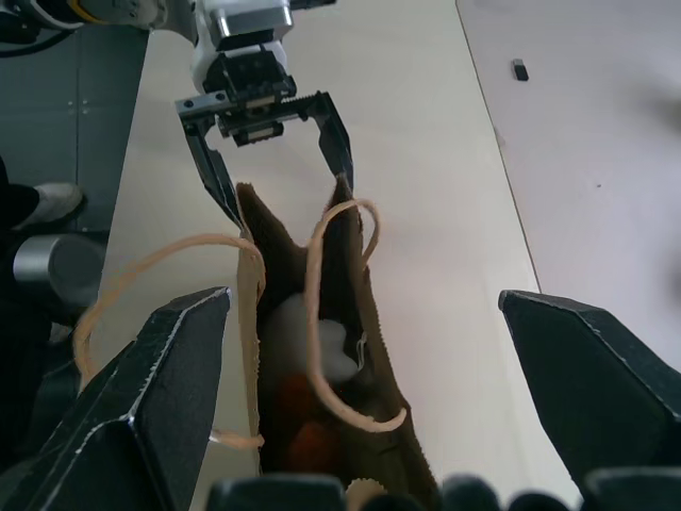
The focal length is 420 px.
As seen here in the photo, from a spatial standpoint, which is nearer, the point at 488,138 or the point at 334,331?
the point at 334,331

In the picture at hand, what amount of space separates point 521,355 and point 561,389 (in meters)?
0.015

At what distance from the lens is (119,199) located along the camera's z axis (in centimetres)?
35.4

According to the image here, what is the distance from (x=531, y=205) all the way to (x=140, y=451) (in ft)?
1.463

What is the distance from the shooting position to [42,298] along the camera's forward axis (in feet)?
1.402

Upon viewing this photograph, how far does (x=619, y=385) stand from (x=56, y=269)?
495mm

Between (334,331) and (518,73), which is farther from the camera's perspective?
(518,73)

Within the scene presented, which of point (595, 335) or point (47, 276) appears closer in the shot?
point (595, 335)

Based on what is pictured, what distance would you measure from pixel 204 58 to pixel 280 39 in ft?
0.147

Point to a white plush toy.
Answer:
[295, 333]

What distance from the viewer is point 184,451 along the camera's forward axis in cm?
7.1

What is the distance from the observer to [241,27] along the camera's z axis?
0.679ft

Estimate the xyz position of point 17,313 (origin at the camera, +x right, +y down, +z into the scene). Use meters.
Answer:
(-0.314, 0.057, 0.410)

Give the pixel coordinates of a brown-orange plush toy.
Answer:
(305, 430)

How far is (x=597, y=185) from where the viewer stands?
45.8cm

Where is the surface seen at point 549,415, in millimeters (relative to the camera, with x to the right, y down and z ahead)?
(42, 32, 82)

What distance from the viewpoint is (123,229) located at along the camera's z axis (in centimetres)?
34.1

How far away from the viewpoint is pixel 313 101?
0.271 meters

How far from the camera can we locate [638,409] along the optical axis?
0.062 meters
